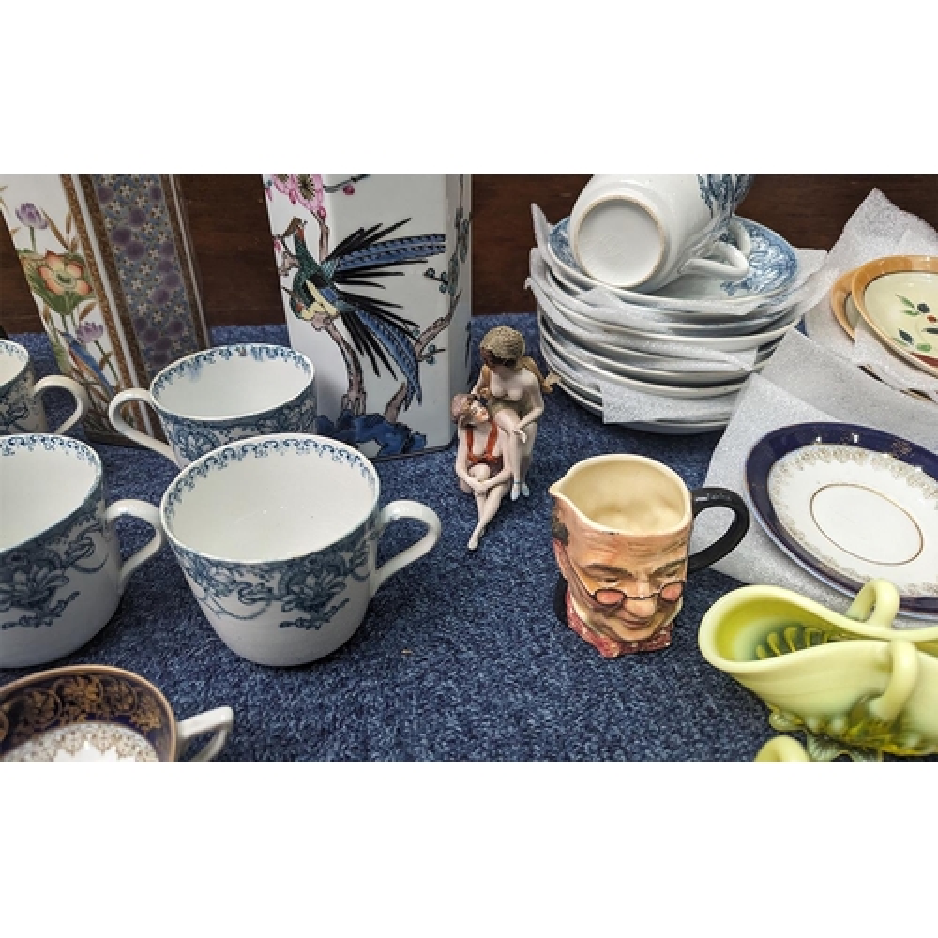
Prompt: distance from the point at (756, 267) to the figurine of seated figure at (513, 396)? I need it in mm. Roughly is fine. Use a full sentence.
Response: A straight line from the point at (756, 267) to the figurine of seated figure at (513, 396) would be 196 mm long.

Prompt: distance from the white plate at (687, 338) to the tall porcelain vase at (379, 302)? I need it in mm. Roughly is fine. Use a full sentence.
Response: A straight line from the white plate at (687, 338) to the tall porcelain vase at (379, 302) would be 165 mm long.

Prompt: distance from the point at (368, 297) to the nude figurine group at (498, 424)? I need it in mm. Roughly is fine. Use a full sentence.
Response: A straight line from the point at (368, 297) to the nude figurine group at (498, 424) would be 97 mm long.

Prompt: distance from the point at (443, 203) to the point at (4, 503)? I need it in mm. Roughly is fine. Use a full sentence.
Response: A straight line from the point at (443, 203) to the point at (4, 503) would be 264 mm long.

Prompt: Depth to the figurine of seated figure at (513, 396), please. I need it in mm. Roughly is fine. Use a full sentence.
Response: The photo places the figurine of seated figure at (513, 396) at a depth of 592 mm.

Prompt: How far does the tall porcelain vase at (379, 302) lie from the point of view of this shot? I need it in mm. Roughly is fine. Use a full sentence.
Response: The distance from the camera to the tall porcelain vase at (379, 302) is 622 mm.

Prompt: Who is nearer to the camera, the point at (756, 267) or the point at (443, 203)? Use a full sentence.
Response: Of the point at (756, 267) and the point at (443, 203), the one in front from the camera's view is the point at (443, 203).

